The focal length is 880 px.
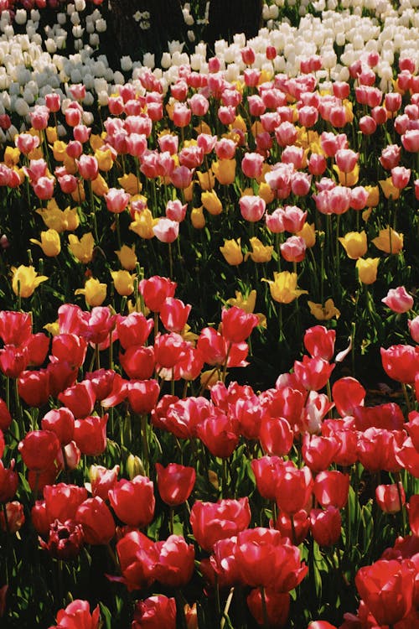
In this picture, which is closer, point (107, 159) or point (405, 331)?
point (405, 331)

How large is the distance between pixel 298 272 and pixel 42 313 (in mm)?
1139

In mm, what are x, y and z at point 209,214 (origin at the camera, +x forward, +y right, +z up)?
(4477, 2, 508)

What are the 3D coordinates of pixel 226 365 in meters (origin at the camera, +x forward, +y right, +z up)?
(2.41, 0.05, -0.14)

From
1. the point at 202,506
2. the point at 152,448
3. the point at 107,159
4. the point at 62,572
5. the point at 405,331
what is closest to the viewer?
the point at 202,506

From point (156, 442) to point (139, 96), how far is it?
3668 millimetres

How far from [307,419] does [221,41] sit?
5.07 m

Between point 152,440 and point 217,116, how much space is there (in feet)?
12.3

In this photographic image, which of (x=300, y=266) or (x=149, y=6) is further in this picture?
(x=149, y=6)

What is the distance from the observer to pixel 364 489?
2.78 m

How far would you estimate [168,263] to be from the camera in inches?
164

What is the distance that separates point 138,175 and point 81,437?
2.65 meters

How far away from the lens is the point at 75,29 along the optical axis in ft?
25.7

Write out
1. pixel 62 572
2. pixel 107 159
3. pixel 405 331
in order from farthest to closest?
1. pixel 107 159
2. pixel 405 331
3. pixel 62 572

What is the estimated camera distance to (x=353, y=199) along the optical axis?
3627 mm

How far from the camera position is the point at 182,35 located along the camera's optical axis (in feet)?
26.0

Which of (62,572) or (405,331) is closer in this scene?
(62,572)

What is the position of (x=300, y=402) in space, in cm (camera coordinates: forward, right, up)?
(200, 21, -20)

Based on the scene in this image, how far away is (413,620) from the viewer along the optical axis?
150 centimetres

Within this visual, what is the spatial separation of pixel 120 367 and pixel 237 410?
1.41 metres

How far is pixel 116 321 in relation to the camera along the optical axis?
2.64m

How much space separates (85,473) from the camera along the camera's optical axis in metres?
2.37

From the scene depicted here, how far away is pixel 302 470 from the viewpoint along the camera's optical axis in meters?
1.71
